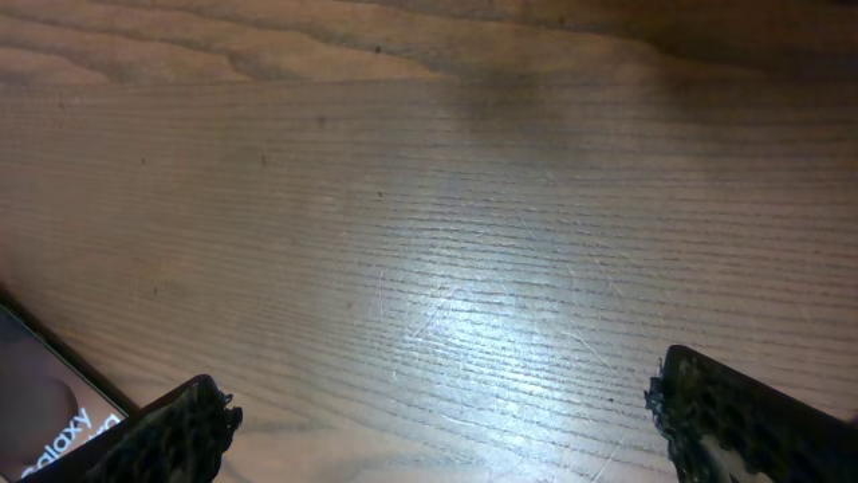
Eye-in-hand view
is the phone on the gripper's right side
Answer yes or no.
No
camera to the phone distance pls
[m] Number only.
0.304
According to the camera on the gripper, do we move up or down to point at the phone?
down
